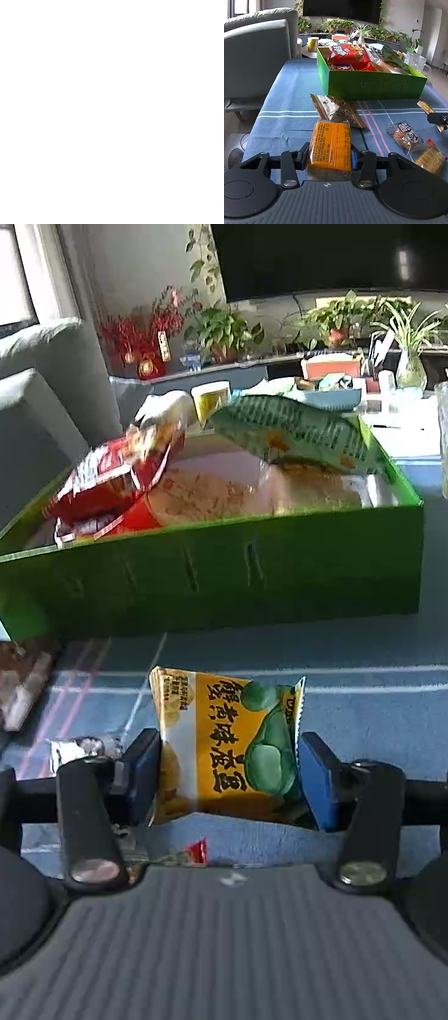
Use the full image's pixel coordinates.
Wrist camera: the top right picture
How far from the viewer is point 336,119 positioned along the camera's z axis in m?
0.184

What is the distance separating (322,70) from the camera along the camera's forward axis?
28.9cm

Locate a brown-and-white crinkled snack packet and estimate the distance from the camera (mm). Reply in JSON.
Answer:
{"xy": [336, 108], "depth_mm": 186}

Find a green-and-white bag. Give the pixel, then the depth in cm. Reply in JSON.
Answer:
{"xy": [386, 53], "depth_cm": 31.8}

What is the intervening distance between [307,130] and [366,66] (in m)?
0.214

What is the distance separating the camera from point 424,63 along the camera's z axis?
1.254 ft

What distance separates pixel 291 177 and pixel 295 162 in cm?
3.0

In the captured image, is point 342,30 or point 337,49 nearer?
point 337,49

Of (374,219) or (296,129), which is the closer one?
(374,219)

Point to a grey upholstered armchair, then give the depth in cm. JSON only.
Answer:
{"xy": [241, 57], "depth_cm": 42.6}

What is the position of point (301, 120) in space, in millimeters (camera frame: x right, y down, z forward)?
(-59, 14, 217)

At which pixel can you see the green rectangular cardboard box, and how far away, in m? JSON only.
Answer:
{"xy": [372, 86], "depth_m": 0.263}

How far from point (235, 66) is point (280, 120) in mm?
515

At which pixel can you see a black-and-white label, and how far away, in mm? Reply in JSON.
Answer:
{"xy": [413, 137], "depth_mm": 175}

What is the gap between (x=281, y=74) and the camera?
0.348m

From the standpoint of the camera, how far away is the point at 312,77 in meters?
0.344

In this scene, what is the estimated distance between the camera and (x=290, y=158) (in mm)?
86

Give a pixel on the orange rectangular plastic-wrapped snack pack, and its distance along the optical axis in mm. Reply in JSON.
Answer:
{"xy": [331, 144], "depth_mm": 125}

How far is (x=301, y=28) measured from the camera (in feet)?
6.245

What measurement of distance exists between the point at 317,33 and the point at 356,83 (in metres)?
2.334

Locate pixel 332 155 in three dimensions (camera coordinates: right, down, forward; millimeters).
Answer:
(-3, 40, 115)

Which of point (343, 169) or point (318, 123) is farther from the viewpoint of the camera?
point (318, 123)

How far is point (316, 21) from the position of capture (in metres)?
2.040
